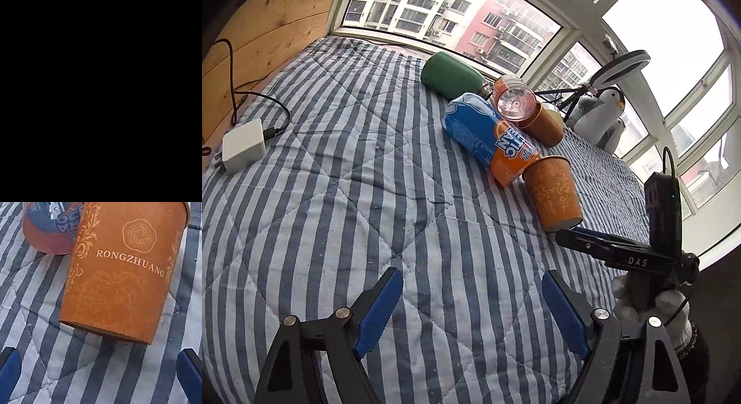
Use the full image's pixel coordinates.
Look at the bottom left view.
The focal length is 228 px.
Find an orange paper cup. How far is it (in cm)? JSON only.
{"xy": [126, 258], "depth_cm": 10.3}
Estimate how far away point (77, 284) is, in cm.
11.1
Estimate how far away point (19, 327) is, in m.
0.176
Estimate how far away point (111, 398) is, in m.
0.131
